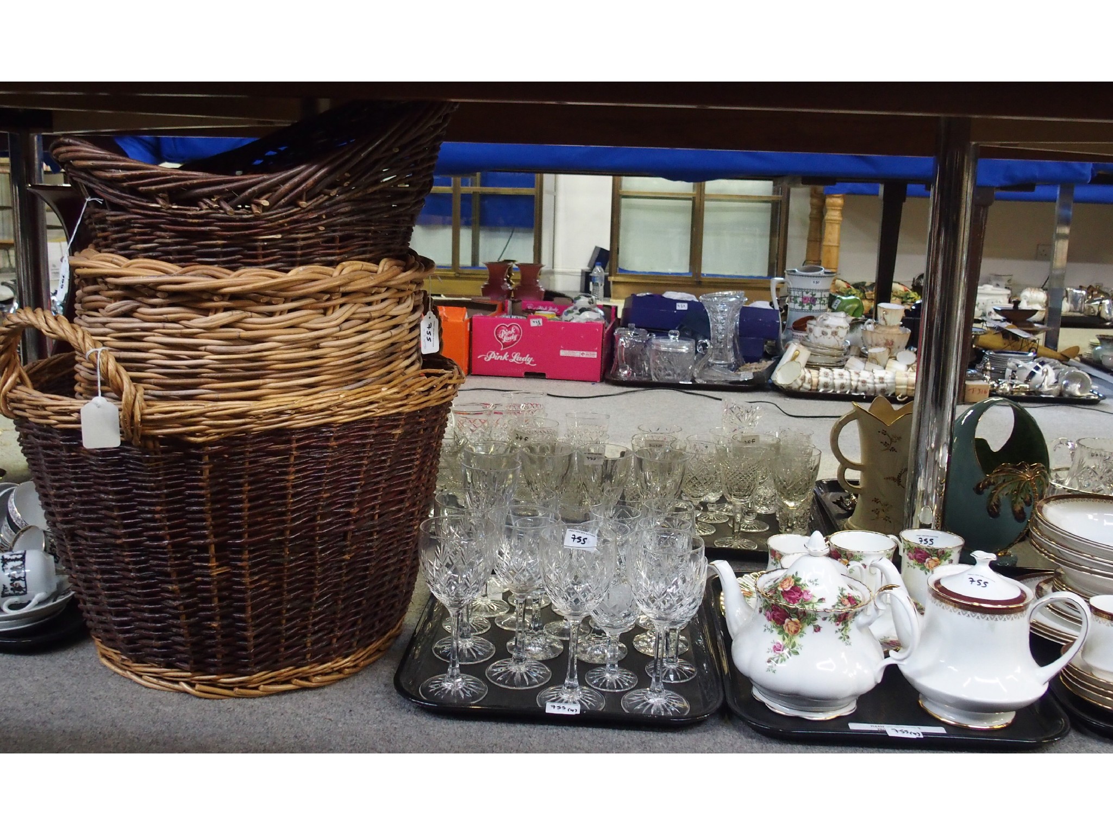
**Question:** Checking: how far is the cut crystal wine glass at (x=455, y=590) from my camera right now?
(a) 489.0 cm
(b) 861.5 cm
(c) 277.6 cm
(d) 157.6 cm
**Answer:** (d)

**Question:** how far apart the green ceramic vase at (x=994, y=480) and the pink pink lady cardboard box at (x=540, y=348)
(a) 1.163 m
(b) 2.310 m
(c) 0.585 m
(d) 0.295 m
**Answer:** (b)

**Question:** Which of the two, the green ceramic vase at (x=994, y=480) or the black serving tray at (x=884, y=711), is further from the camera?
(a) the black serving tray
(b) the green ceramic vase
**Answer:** (b)

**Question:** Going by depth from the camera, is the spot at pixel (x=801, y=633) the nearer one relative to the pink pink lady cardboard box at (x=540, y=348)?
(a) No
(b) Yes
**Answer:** (b)

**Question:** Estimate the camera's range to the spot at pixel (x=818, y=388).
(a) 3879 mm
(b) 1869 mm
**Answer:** (a)

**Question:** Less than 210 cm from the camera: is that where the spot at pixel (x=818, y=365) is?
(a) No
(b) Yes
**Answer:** (a)

